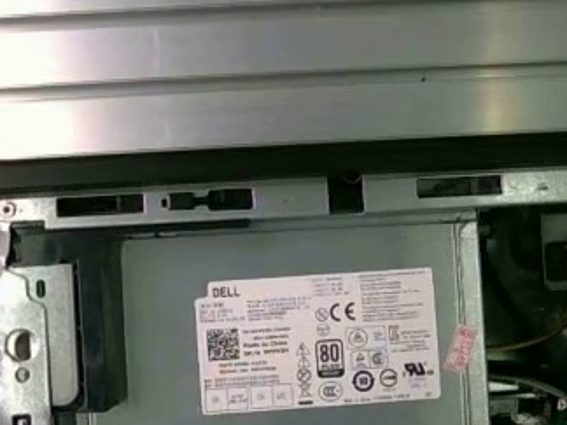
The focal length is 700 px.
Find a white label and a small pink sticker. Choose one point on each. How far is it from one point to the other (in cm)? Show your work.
White label: at (340, 338), depth ≈ 22.4 cm
Small pink sticker: at (461, 352), depth ≈ 22.5 cm
Offset in the image plane ≈ 4.0 cm
Depth offset = 22.5 - 22.4 = 0.1 cm
Total distance = √(offset in the image plane² + depth offset²) = √(4.0² + 0.1²) = 4.0 cm
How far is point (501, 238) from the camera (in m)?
0.375
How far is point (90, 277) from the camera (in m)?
0.213
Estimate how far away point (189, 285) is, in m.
0.223
